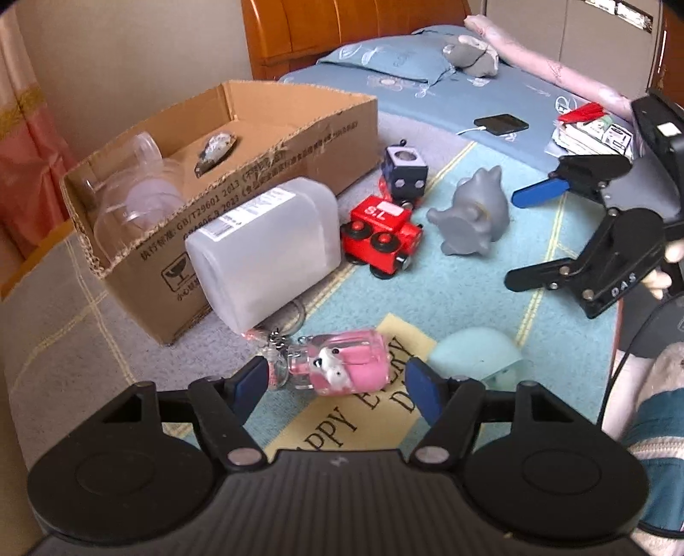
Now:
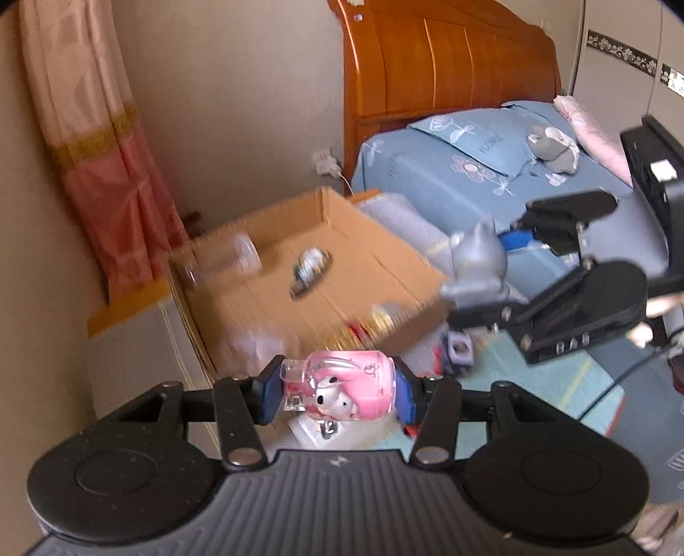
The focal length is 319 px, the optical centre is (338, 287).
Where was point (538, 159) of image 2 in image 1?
[456, 68]
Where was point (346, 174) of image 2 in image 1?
hidden
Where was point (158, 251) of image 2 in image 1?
hidden
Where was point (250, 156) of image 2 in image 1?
hidden
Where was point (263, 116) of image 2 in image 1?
[169, 81]
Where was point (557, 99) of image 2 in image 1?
[467, 18]
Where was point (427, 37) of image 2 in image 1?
out of view
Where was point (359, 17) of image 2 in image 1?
out of view
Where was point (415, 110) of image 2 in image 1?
[322, 45]
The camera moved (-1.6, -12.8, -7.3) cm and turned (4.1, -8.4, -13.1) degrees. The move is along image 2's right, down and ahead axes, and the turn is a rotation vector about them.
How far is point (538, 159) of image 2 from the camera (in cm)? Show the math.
Same point in image 1: (456, 68)
Lens distortion: too large to triangulate
Depth ~ 95.5 cm
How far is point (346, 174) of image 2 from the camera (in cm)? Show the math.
Same point in image 1: hidden, so can't triangulate
Depth ~ 118.1 cm
